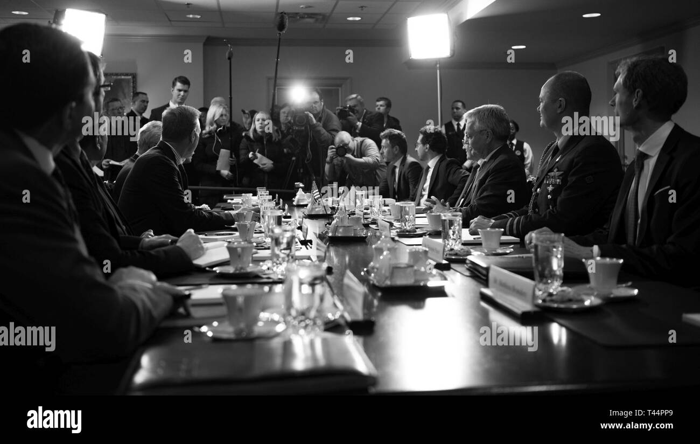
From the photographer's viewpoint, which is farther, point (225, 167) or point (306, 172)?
point (306, 172)

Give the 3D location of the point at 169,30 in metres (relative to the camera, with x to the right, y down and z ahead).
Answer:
(-2.66, -2.81, 9.39)

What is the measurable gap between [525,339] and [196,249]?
1054 mm

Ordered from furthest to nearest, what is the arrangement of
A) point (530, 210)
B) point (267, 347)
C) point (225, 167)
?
point (225, 167) > point (530, 210) > point (267, 347)

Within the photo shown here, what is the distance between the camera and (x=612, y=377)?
3.05 ft

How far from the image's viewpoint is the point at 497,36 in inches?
344

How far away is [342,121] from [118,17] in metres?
3.35

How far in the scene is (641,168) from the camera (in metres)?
2.24

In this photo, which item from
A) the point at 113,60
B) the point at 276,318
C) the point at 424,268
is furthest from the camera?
the point at 113,60

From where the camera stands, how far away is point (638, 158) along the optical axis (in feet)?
7.37

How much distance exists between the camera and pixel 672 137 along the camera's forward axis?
83.3 inches

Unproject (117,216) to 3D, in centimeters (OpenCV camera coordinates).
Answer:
(-84, -2, 230)

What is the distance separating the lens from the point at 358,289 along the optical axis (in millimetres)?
1245

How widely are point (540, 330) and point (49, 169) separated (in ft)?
3.23

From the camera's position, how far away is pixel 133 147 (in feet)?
26.6

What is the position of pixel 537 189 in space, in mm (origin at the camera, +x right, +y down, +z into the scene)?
(915, -159, 3113)

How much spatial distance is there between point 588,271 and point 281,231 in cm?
80

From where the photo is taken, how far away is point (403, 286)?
5.14 ft

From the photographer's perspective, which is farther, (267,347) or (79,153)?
(79,153)

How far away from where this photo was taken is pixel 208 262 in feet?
6.07

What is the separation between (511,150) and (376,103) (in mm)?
6441

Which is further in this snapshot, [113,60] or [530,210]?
[113,60]

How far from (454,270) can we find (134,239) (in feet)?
3.68
